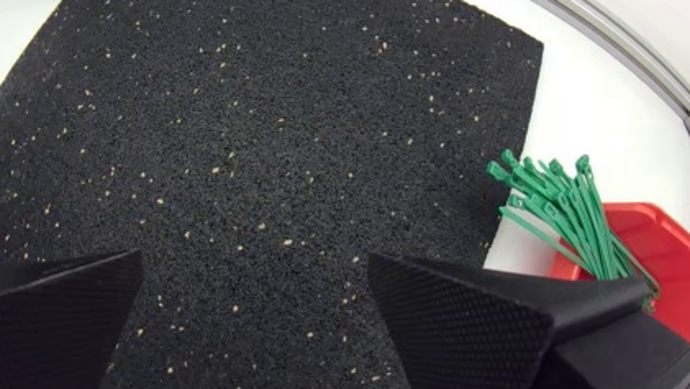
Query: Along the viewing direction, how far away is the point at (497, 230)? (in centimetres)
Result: 34.0
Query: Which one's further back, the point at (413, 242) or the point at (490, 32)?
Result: point at (490, 32)
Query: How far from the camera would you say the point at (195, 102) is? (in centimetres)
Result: 33.1
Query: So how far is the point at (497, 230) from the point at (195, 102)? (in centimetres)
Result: 31.7
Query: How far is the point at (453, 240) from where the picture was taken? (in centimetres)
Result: 32.3
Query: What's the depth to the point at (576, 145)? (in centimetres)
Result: 36.8
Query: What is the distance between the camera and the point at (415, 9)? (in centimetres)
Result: 37.2
